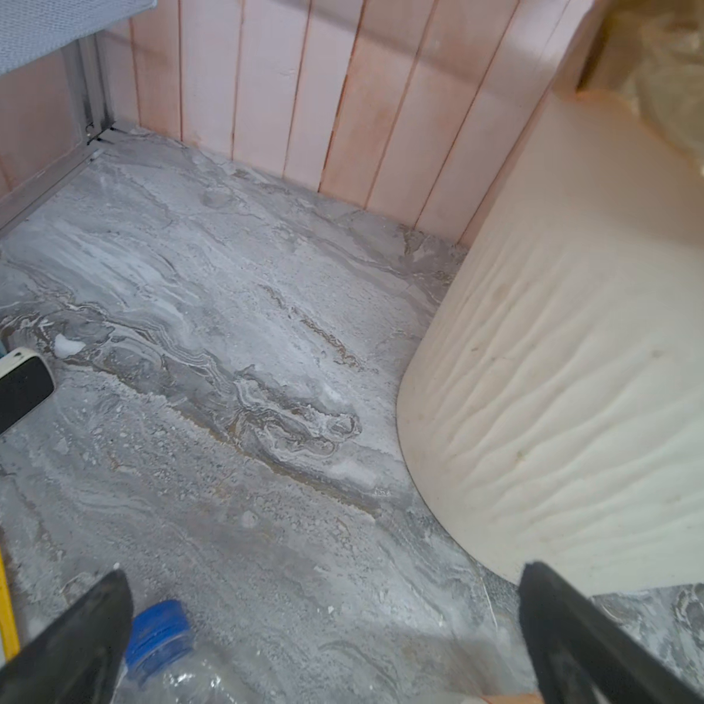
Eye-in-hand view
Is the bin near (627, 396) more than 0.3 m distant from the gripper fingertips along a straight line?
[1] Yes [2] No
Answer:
[2]
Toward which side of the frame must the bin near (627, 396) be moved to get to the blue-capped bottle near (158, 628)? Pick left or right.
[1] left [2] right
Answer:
[1]
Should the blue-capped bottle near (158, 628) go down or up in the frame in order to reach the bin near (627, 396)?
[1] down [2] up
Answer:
[2]
